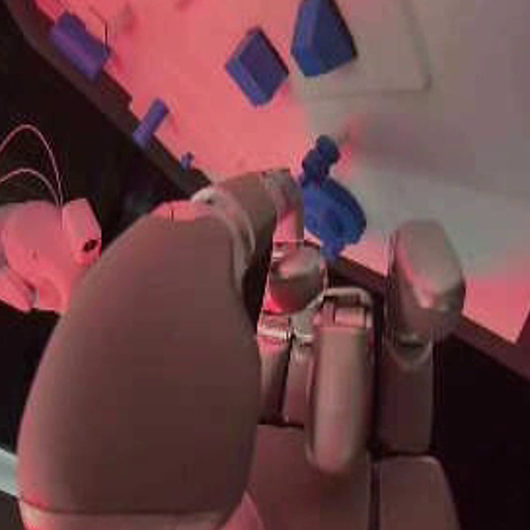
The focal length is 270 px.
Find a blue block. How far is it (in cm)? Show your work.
Position in the image: (254, 65)
Opposite edges: (239, 45), (276, 92)
Size in pixels = √((276 - 239)² + (92 - 45)²) = 60 px
Real size ≈ 2.2 cm
Depth = focal length · real size / size in pixels = 270 · 2.2 / 60 = 9.9 cm
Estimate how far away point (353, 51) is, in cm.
7.2
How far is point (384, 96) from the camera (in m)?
0.08
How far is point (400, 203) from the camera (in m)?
0.12
